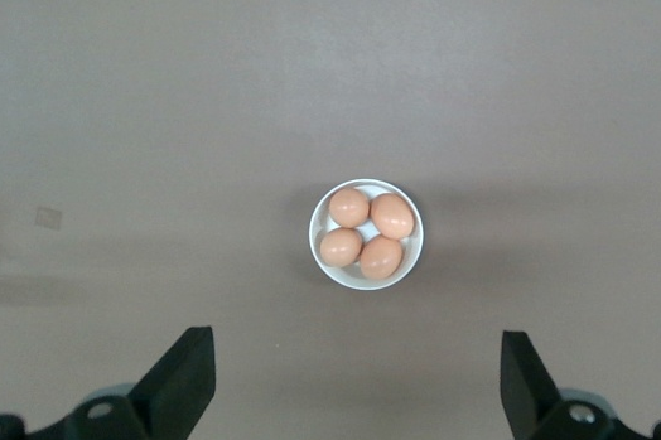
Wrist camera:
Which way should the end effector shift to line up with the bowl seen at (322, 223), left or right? Easy: left.
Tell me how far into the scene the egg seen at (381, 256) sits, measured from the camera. Maybe 51.1 cm.
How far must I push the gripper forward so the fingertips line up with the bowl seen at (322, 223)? Roughly 36.4 cm.
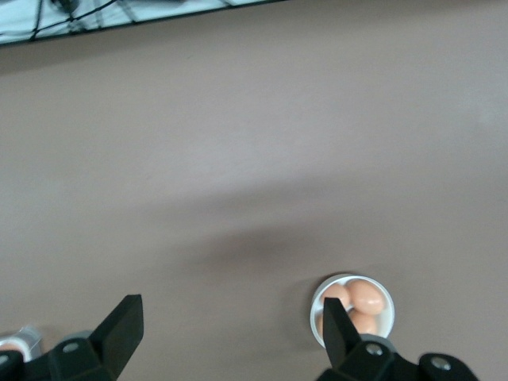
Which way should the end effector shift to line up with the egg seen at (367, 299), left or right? Easy: right.
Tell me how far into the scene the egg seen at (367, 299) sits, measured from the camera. Maybe 43.8 cm.
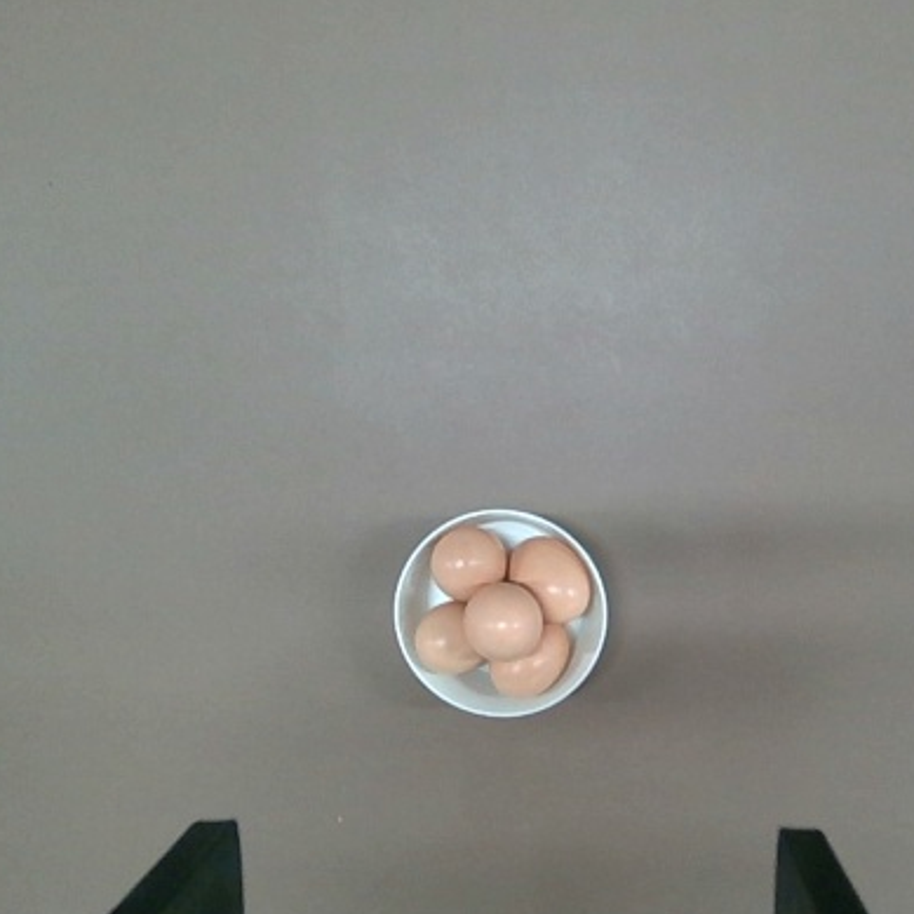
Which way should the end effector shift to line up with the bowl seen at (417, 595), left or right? Easy: left.
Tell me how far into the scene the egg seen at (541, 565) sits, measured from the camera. Maybe 50.7 cm.
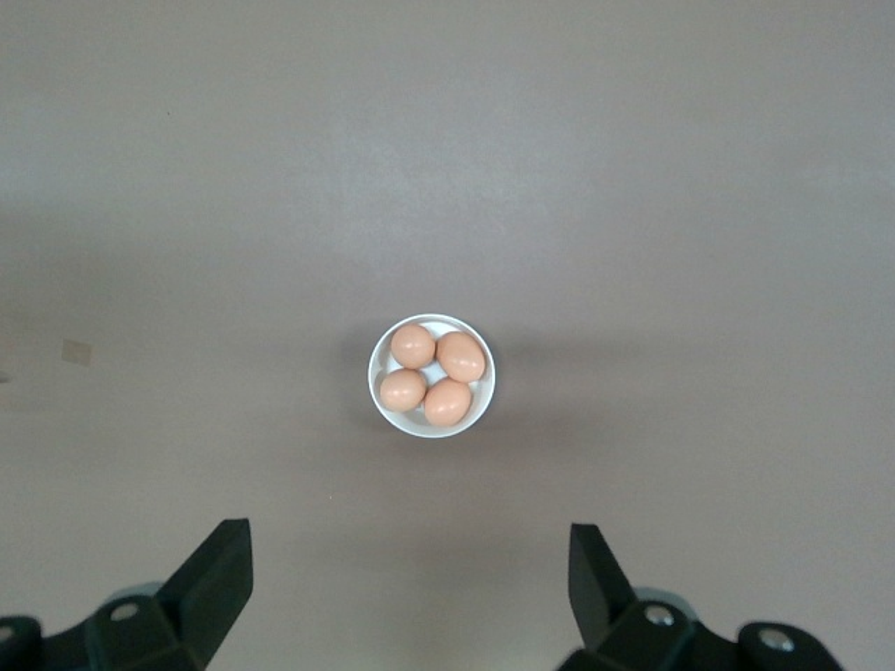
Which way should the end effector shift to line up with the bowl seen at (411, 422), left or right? Easy: left.
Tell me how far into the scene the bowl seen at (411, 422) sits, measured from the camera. Maybe 52.4 cm.
